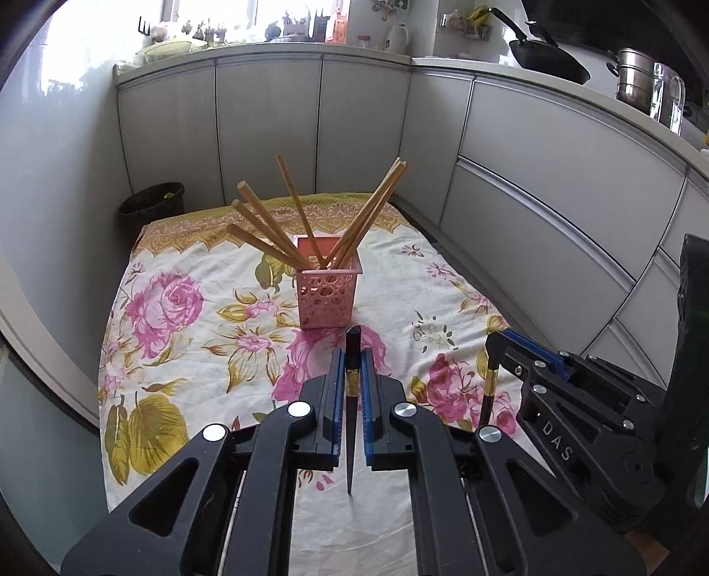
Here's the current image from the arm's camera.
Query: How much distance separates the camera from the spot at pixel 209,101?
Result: 28.0 in.
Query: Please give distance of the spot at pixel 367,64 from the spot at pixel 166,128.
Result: 32.3 in.
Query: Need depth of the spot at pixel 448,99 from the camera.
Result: 31.2 in.
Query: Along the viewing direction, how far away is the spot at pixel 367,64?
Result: 32.6 in.
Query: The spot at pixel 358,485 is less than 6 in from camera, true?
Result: No.
